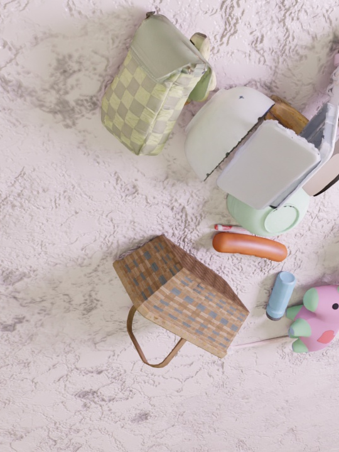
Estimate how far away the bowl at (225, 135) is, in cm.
82.2
